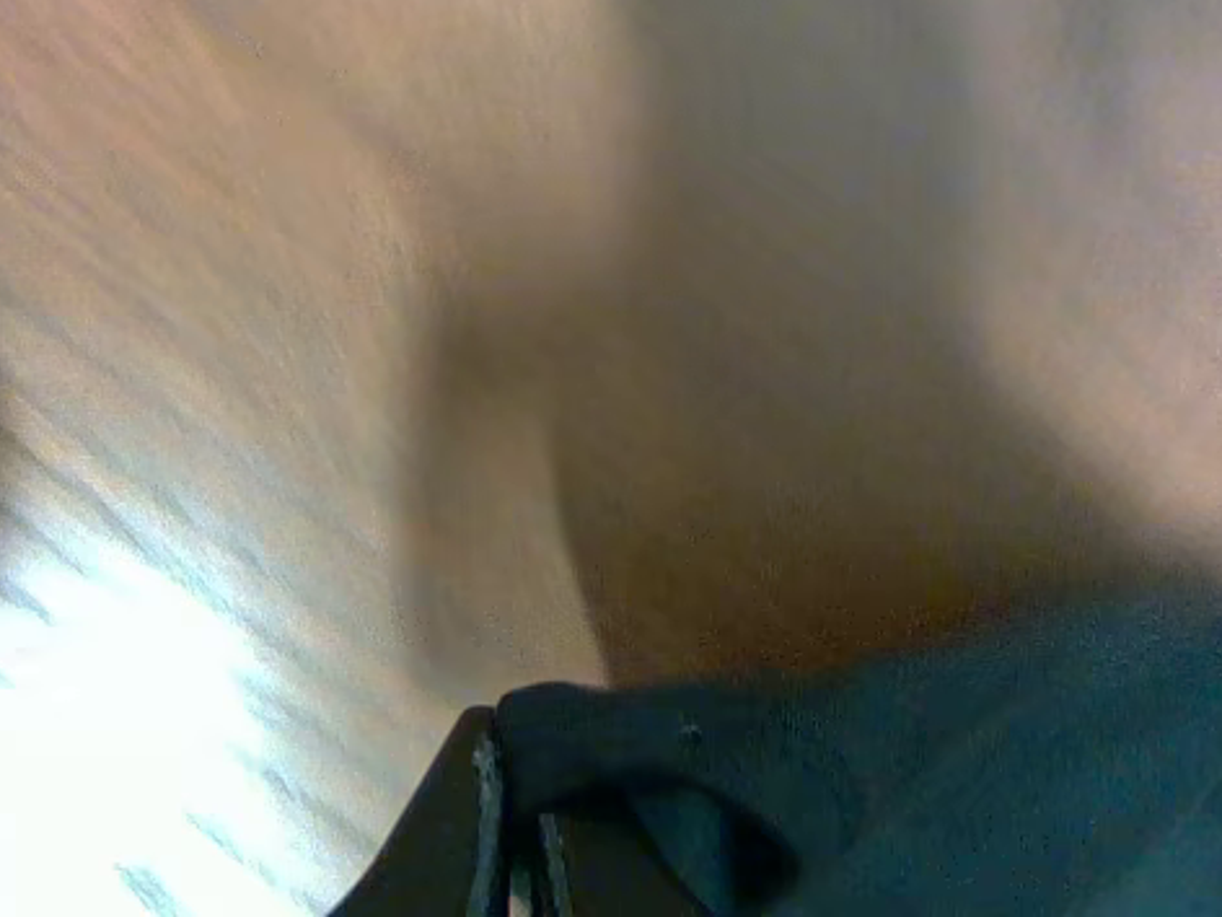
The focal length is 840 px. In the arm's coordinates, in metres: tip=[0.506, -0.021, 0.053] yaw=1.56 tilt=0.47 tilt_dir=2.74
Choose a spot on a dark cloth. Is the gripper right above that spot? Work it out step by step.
Dark cloth: pixel (902, 760)
Where the gripper would land: (454, 632)
Error right in the image ≈ 0.086 m
Error up in the image ≈ -0.027 m
Image right, in the arm's axes = (cos(yaw), sin(yaw)) = (cos(1.56), sin(1.56)) = (0.011, 1.000)
Image up, in the arm's axes = (-sin(yaw), cos(yaw)) = (-1.000, 0.011)
Move = error right × image right + error up × image up = 0.086 × (0.011, 1.000) + (-0.027) × (-1.000, 0.011) = (0.028, 0.086) m
Target = tip + move = (0.506, -0.021) + (0.028, 0.086) = (0.534, 0.065) m
Length of the move = √(0.028² + 0.086²) = 0.090 m
Lined up (within 0.02 m)? 0.090 ≥ 0.02, so no
